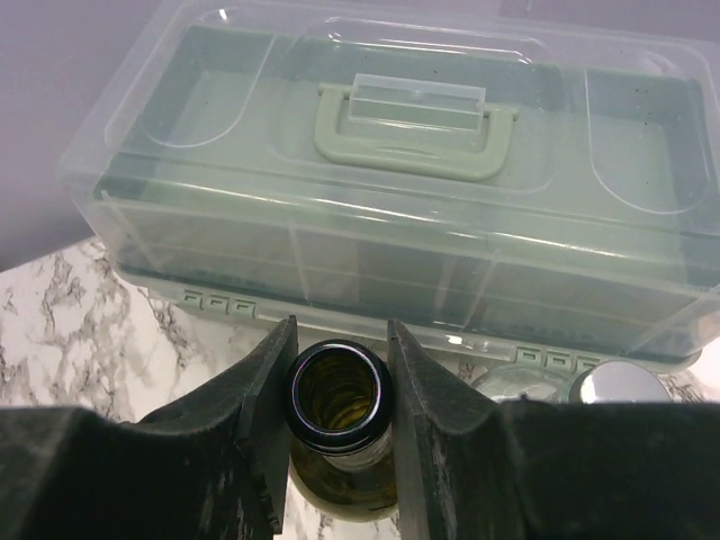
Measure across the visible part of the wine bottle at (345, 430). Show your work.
True size ~ 2.4 cm
Endpoints: (294, 433), (389, 429)
Size in pixels = sqrt((389 - 294)**2 + (433 - 429)**2) = 95 px
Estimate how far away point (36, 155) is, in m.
0.409
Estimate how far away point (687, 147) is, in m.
0.252
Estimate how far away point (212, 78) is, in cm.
28.1
